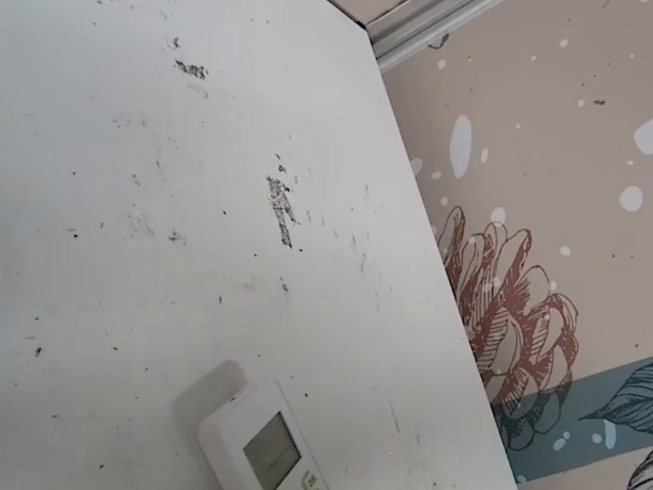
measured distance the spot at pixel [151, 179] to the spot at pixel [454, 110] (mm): 489
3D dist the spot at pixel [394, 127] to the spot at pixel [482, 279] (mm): 189
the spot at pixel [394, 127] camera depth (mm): 671
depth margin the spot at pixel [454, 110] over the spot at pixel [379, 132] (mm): 103
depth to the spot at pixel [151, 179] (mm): 319
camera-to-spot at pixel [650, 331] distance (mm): 607
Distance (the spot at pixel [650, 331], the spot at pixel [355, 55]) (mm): 401
